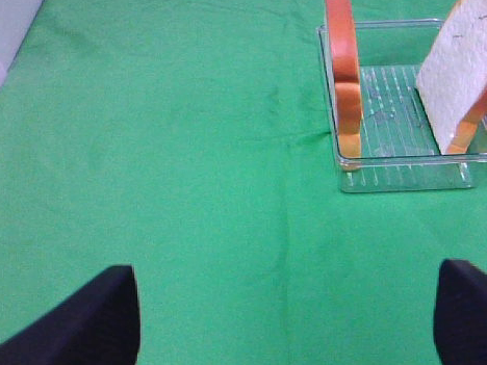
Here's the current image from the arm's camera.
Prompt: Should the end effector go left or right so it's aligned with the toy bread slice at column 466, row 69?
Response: Right.

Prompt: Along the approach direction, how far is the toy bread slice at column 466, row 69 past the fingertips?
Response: Roughly 32.6 centimeters.

